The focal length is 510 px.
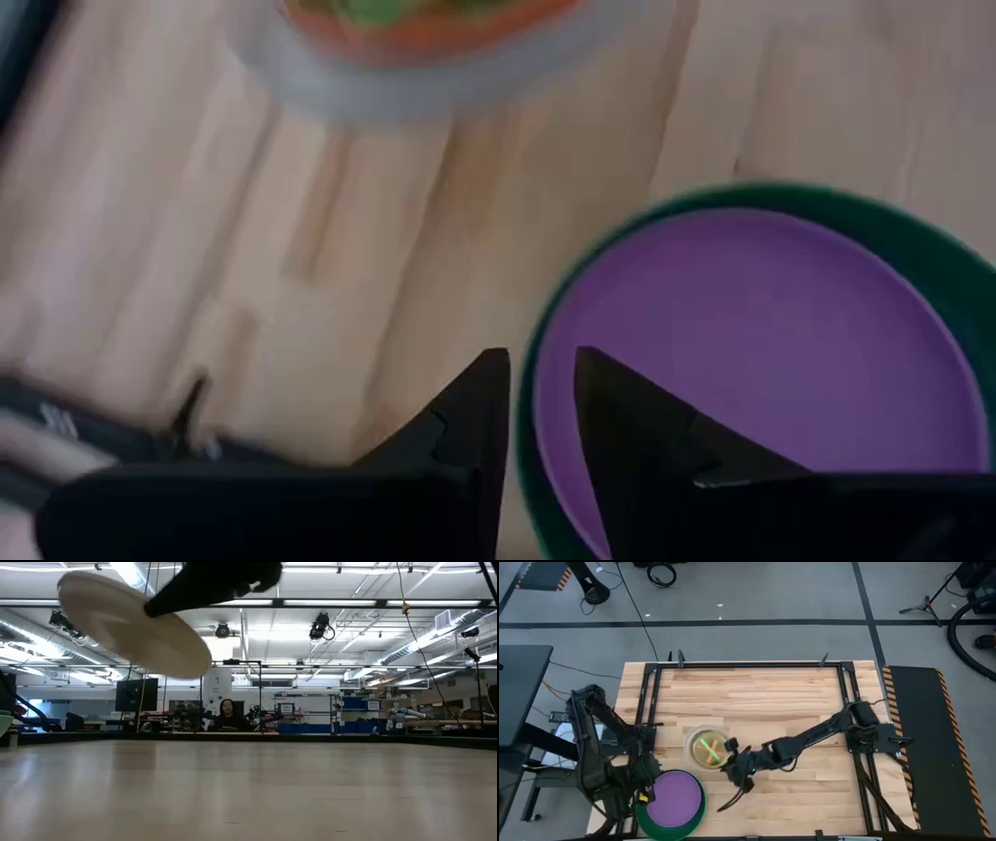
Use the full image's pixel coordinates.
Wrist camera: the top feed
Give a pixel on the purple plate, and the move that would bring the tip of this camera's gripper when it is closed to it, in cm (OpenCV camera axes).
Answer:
(765, 358), offset (12.2, 1.8, 14.3)

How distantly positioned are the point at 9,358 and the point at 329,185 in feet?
0.94

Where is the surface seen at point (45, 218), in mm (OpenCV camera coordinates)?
(-368, -54, 402)

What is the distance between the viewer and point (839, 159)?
1.007 ft

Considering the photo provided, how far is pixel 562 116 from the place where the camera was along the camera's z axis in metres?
0.34

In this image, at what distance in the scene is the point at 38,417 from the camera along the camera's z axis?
0.36 metres

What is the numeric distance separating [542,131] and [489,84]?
5.3cm

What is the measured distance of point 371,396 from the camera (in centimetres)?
33.4

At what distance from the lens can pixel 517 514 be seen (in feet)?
1.00

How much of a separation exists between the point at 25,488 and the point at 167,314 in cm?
15.0

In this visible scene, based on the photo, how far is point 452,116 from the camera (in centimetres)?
35.5

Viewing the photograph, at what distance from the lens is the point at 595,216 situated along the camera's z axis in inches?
12.89

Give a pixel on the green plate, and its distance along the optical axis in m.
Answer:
(921, 261), 0.248 m

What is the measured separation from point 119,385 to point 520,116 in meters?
0.35

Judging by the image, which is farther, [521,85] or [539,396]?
[521,85]

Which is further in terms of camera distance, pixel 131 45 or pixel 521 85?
pixel 131 45

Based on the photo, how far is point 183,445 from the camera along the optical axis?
1.137ft

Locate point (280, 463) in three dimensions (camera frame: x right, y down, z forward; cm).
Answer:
(-14.7, 11.8, 33.2)
